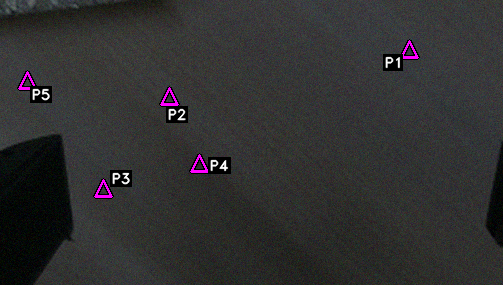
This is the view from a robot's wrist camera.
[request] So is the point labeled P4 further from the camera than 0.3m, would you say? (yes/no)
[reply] No.
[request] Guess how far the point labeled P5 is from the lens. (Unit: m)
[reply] Its depth is about 0.139m.
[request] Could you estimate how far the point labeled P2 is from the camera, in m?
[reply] Roughly 0.139m.
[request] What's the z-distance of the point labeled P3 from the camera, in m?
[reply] Its depth is about 0.136m.
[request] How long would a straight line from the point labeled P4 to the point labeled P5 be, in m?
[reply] Just about 0.063m.
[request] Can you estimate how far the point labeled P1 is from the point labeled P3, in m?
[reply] 0.108m
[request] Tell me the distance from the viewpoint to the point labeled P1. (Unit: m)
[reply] I'd estimate 0.142m.
